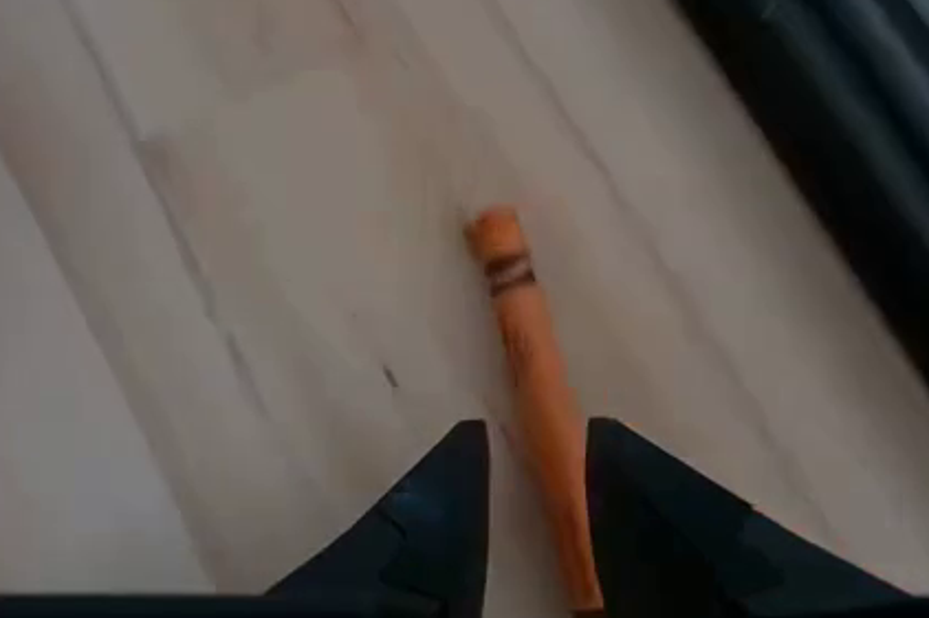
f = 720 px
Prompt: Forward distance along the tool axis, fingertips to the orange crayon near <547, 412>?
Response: 14 mm.

